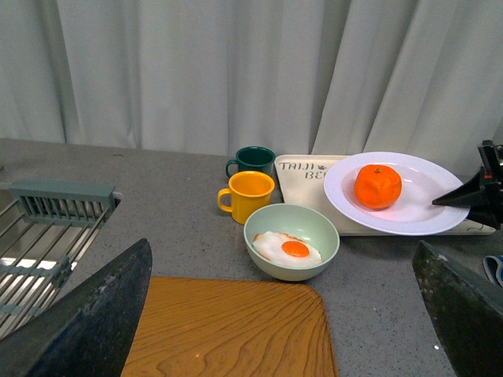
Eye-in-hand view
> Please report the left/right offset of the green bowl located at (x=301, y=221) from the gripper.
With respect to the gripper tips, the lateral displacement of the green bowl is 2.8 inches right.
> find the forward offset of the green bowl from the fingertips along the gripper's axis
Projected onto the approach axis, the distance from the fingertips to the green bowl comes to 13.1 inches.
> Left of the end effector or right of it, where's the wooden board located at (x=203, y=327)?
The wooden board lies to the gripper's left.
> Relative to the claw's center line in the wrist camera, how far up or down is the wooden board?
Seen from the wrist camera, the wooden board sits off the gripper axis vertically, at 10.0 inches down.
